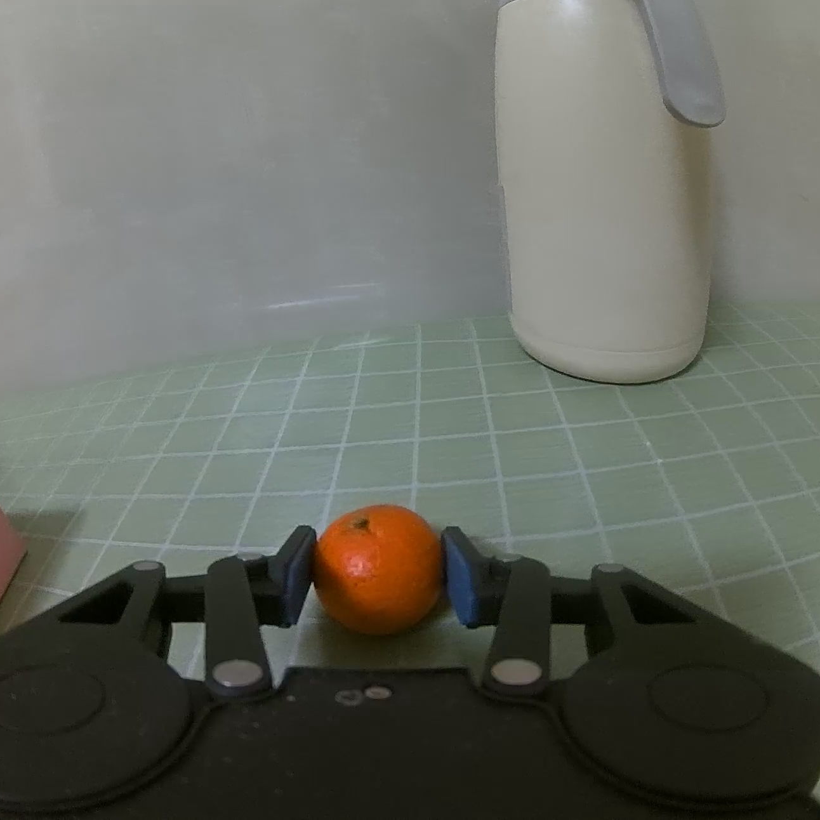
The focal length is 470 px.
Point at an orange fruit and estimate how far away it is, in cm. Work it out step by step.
Pixel: (377, 563)
Opposite edges: (313, 569), (442, 569)
Span in the image = 442 - 313 = 129 px
True span: about 3.4 cm
Distance = focal length * true span / span in the image = 470 * 3.4 / 129 = 12.4 cm
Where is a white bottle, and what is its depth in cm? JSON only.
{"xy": [607, 85], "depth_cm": 14.6}
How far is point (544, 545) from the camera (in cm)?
16.0
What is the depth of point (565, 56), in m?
0.15
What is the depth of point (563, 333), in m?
0.23
